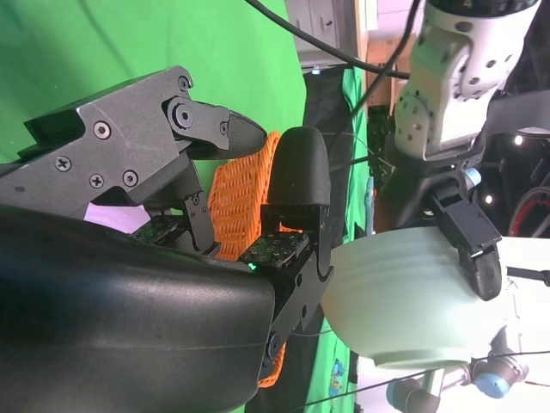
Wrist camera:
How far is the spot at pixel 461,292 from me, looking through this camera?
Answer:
I'd estimate 25.9 centimeters.
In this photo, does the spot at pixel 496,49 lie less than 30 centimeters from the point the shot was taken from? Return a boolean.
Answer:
true
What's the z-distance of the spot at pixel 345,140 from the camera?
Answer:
The spot at pixel 345,140 sits about 115.6 centimeters away.
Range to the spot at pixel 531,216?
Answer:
456.2 centimeters, roughly.
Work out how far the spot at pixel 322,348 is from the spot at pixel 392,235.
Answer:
It comes to 67.1 centimeters.
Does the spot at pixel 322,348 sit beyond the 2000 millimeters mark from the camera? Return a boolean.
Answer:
false
